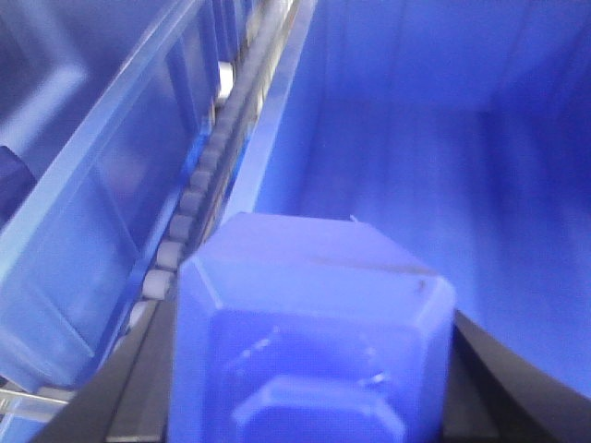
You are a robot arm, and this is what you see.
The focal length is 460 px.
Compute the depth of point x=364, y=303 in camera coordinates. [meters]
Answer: It's about 0.068 m away.
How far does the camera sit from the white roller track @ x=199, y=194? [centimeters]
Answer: Depth: 51.6 cm.
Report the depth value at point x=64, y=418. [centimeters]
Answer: Its depth is about 6.7 cm.
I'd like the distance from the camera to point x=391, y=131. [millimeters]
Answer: Looks like 589 mm.
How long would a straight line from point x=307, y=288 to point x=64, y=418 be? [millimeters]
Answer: Straight line: 41 mm.
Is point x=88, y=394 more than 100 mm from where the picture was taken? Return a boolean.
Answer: False
